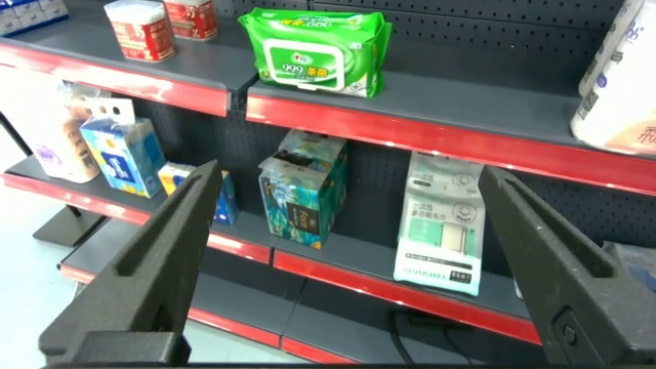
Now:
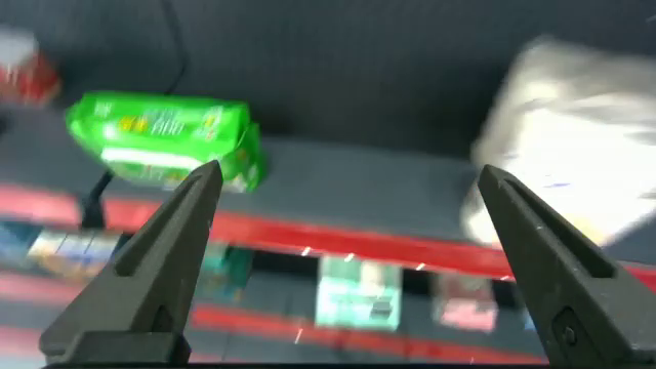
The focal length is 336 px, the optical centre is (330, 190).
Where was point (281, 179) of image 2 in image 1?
[395, 94]
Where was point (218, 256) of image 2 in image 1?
[315, 189]
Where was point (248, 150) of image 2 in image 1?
[378, 49]
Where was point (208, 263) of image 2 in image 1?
[305, 196]
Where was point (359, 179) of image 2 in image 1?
[465, 99]
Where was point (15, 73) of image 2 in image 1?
[194, 12]
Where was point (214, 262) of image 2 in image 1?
[311, 194]
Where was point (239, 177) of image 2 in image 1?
[365, 77]
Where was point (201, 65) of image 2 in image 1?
hidden
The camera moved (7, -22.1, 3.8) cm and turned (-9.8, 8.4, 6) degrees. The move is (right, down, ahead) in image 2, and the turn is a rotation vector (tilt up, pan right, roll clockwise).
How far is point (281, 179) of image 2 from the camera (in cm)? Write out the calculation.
In image 1: (395, 94)
Lens distortion: small
Without the rotation = (395, 94) rotated by (9.8, -8.4, -6) degrees = (334, 26)
Parallax in y = 26 - 179 = -153 px
Pixels from centre = 26 - 190 = -164 px
Depth = (focal length * move down - pixels from centre * move ahead) / parallax = (336 * (-22.1) - (-164) * 3.8) / (-153) = (-7425.6 - (-623.2)) / (-153) = -6802.4 / (-153) = 44.5 cm
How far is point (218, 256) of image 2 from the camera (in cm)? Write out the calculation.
In image 1: (315, 189)
Lens distortion: small
Without the rotation = (315, 189) rotated by (9.8, -8.4, -6) degrees = (261, 135)
Parallax in y = 135 - 256 = -121 px
Pixels from centre = 135 - 190 = -55 px
Depth = (focal length * move down - pixels from centre * move ahead) / parallax = (336 * (-22.1) - (-55) * 3.8) / (-121) = (-7425.6 - (-209)) / (-121) = -7216.6 / (-121) = 59.6 cm
